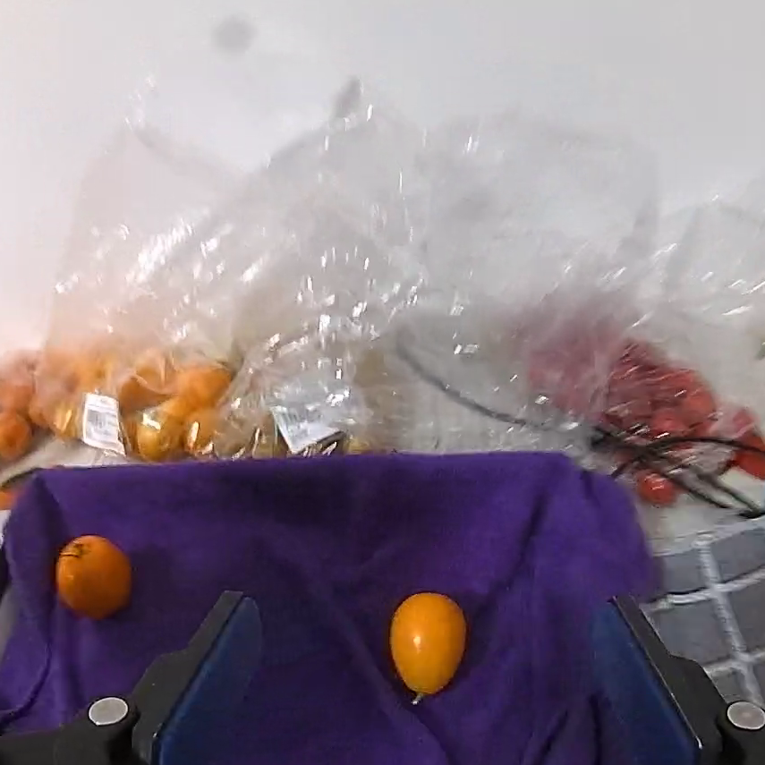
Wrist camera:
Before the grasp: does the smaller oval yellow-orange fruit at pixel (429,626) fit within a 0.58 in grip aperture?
No.

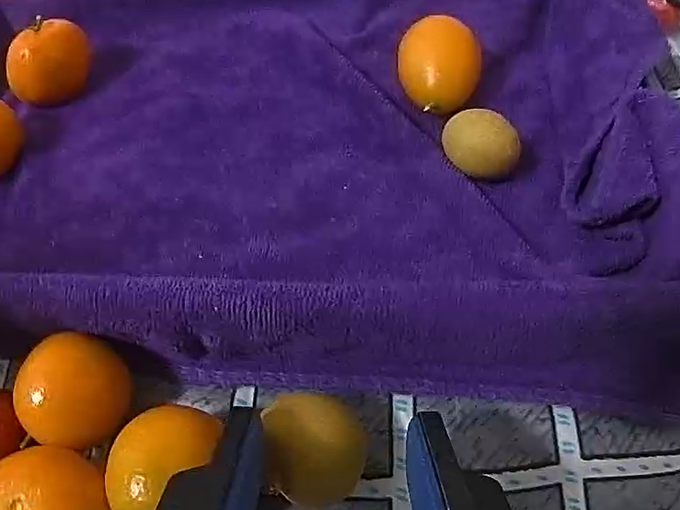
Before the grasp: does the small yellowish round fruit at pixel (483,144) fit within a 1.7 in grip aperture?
Yes.

